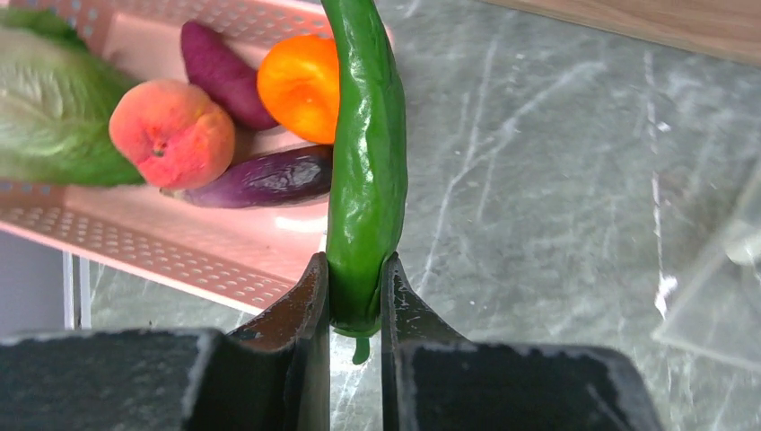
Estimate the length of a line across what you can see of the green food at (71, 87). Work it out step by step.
Real size: about 11.4 cm
Edges: (71, 29), (71, 183)
Apparent size = 183 - 29 = 154 px
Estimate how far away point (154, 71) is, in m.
0.35
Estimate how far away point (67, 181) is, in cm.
30.0
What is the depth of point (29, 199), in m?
0.33
